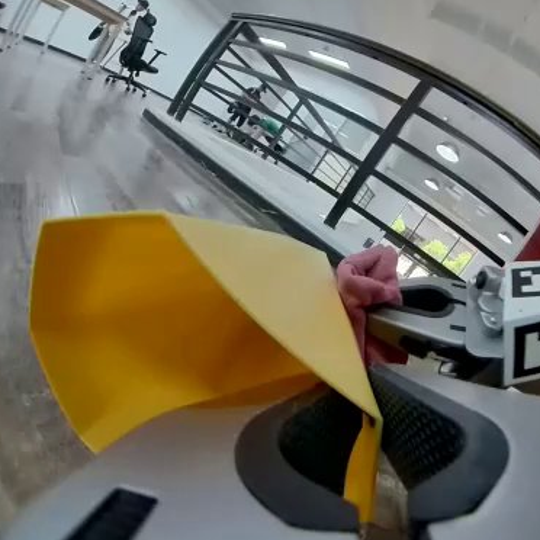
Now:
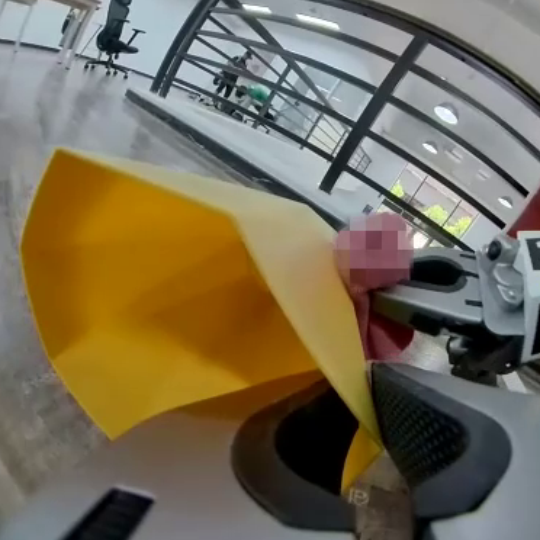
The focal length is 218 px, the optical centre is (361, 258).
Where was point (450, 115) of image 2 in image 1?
[451, 153]
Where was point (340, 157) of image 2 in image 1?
[346, 194]
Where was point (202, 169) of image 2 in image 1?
[211, 196]
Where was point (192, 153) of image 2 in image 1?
[202, 179]
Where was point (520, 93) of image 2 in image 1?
[518, 135]
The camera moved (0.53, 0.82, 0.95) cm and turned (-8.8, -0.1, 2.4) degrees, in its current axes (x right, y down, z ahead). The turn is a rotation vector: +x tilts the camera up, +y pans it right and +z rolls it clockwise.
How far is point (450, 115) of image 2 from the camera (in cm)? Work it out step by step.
In image 1: (451, 153)
Lens distortion: too large to triangulate
Depth ≈ 357.3 cm
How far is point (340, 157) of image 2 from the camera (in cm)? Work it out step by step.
In image 1: (346, 194)
Lens distortion: too large to triangulate
Depth ≈ 88.5 cm
